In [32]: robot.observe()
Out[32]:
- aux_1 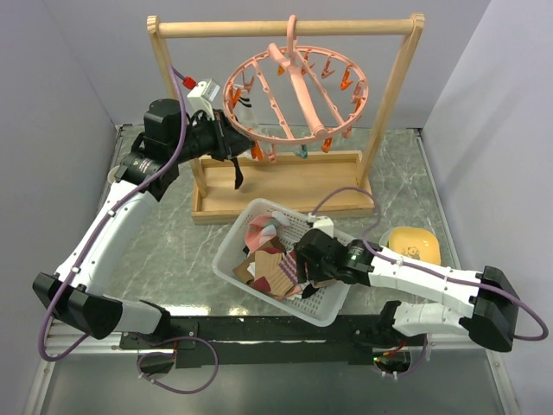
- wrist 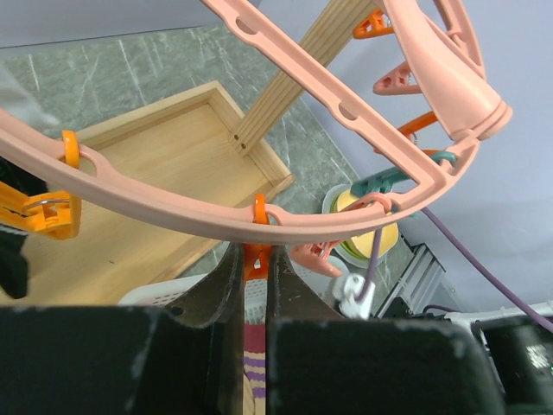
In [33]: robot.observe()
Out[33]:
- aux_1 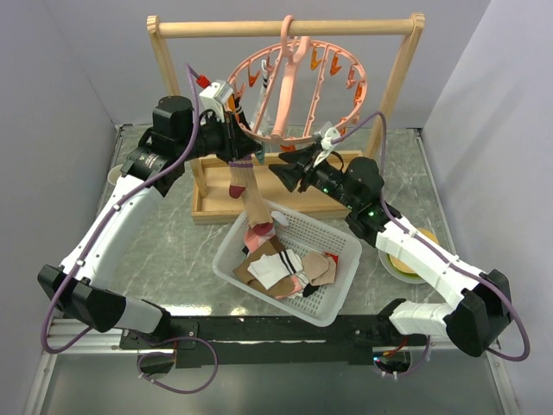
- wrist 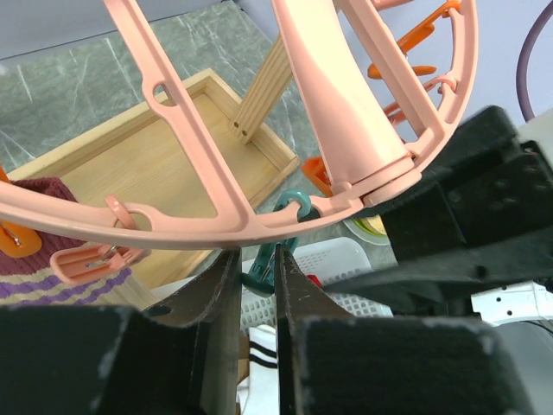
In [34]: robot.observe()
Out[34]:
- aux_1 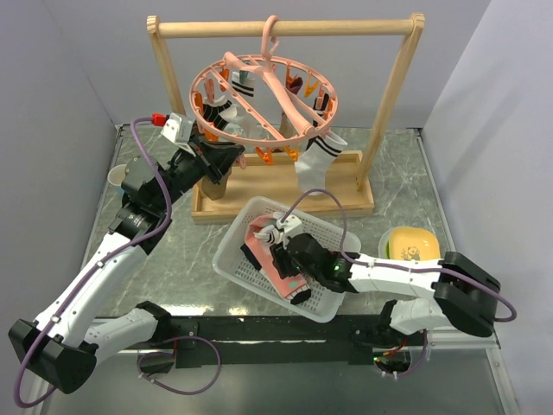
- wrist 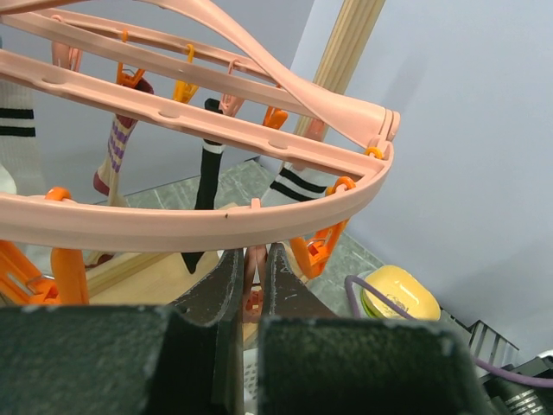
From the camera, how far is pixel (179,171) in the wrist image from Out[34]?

About 808 mm.

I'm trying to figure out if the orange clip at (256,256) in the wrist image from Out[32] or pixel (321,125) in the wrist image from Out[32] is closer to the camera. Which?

The orange clip at (256,256) in the wrist image from Out[32].

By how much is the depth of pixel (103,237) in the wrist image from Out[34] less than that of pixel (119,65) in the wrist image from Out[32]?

481 mm.

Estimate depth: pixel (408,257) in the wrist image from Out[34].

About 829 mm.

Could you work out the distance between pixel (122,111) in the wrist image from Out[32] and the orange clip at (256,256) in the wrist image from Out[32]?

About 527 mm.

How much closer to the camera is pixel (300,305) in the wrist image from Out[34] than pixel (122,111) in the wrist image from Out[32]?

474 mm.

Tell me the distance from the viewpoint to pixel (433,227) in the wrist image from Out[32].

About 806 mm.

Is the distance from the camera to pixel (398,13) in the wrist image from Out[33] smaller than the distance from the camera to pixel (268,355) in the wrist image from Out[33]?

No.

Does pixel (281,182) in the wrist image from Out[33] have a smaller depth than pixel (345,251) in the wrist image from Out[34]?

Yes.

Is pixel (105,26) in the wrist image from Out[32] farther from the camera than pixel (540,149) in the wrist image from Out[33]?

Yes.

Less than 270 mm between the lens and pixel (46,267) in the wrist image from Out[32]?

No.

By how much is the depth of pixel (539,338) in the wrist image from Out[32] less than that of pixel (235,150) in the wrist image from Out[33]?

292 mm.

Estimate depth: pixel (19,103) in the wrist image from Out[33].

About 481 mm.

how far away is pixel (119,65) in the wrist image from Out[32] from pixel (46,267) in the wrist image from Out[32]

About 364 mm.

